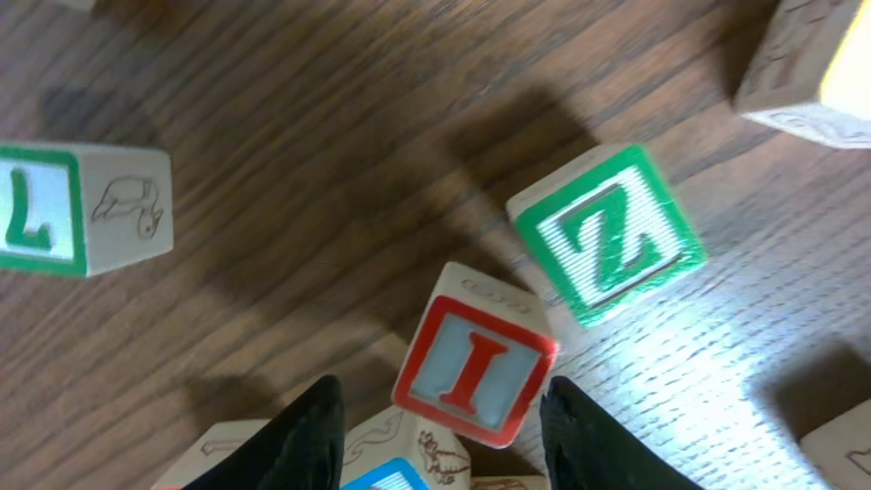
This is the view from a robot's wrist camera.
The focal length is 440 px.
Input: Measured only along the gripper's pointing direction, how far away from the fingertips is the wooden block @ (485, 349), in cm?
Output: That'd be 0.7 cm.
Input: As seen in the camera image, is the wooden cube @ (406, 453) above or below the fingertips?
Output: In the camera image, the wooden cube @ (406, 453) is below the fingertips.
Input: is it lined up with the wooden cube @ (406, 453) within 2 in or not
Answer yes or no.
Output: yes
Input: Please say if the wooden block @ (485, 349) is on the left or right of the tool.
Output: From what I can see, right.
